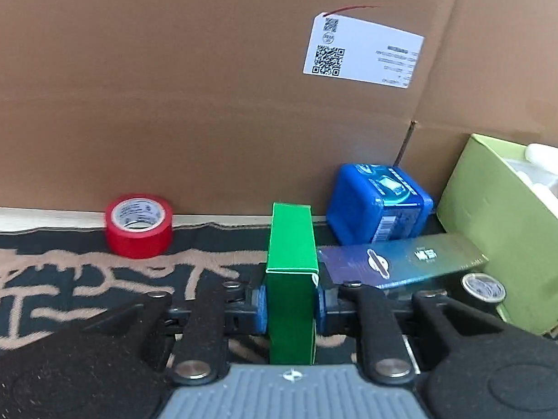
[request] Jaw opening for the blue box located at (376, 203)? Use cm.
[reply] 7.8
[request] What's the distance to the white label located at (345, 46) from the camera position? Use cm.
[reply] 19.4
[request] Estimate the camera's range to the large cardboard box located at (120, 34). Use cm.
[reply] 15.3
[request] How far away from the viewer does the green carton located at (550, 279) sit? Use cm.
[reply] 17.6
